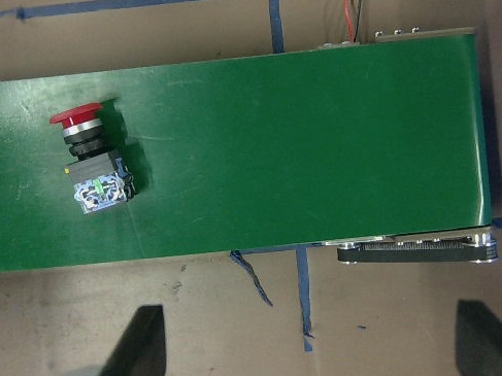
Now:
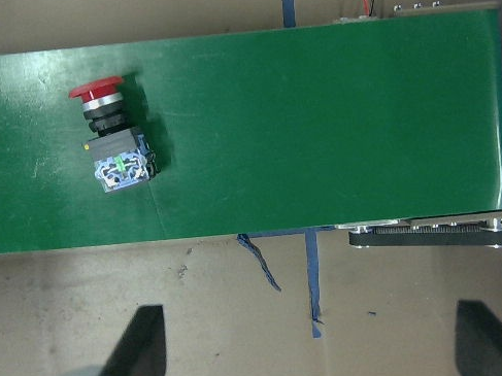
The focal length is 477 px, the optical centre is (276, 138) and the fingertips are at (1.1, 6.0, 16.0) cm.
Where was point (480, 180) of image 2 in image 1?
[462, 197]
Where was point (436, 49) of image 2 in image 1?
[416, 73]
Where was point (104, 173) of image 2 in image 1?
[83, 195]
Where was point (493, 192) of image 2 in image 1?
[474, 208]
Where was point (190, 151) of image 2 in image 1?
[166, 174]
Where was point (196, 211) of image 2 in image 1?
[172, 231]
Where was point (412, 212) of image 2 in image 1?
[395, 229]
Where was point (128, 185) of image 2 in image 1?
[106, 207]
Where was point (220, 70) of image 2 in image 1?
[194, 96]
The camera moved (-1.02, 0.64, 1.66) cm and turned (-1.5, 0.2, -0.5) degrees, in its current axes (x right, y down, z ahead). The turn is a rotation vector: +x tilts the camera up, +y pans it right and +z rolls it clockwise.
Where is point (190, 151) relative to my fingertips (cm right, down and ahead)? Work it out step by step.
Match in image 1: (166, 174)
Lens distortion: too large to triangulate
Depth by eye ≈ 35.9 cm
Right of the camera = (x - centre x) × depth / focal length = (190 - 276) × 35.9 / 477 = -6.5 cm
Down from the camera = (y - centre y) × depth / focal length = (151 - 138) × 35.9 / 477 = 1.0 cm
From the fingertips = (right, down, depth) - fingertips = (-6.5, 1.0, 35.9) - (1.1, 6.0, 16.0) = (-7.6, -5.0, 19.9) cm
If I closed now, would that point be between the fingertips? no
